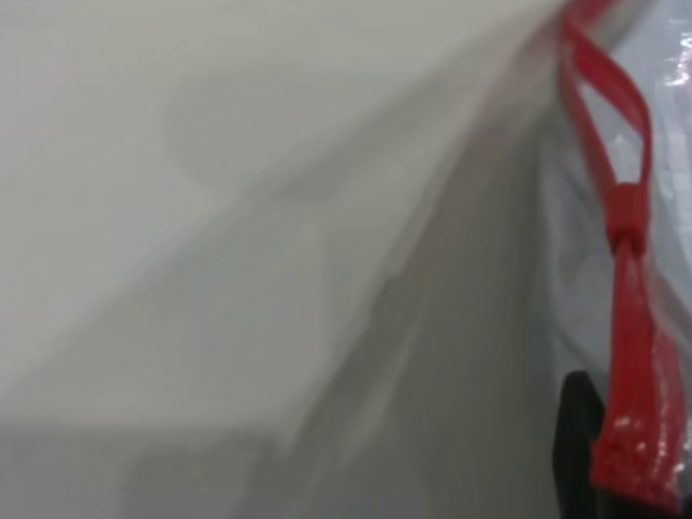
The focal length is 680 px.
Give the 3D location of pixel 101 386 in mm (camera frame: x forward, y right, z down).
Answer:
(142, -50, 26)

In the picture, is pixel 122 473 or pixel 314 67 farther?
pixel 314 67

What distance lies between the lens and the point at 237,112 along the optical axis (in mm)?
173

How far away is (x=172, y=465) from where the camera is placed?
143mm

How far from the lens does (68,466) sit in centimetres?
13.5

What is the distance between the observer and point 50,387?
0.14 m

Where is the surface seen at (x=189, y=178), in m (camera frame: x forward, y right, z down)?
(0.163, -0.037, -0.019)

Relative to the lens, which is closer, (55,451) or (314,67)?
(55,451)

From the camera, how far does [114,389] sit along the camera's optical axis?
14.2 cm

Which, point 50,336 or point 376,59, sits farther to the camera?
point 376,59

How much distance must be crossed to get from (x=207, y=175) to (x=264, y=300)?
0.03 m

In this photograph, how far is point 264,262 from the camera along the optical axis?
0.538 ft

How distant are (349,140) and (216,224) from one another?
4.5 centimetres

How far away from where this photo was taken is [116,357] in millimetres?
144

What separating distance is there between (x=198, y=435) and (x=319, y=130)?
83mm

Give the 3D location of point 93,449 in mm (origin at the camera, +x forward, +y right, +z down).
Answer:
(138, -50, 38)

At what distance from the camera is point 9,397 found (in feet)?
0.44

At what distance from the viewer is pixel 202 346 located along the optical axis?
152mm

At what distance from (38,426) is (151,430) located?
2.1 centimetres

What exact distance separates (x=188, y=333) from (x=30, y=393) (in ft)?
0.11

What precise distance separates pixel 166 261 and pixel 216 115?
0.04m
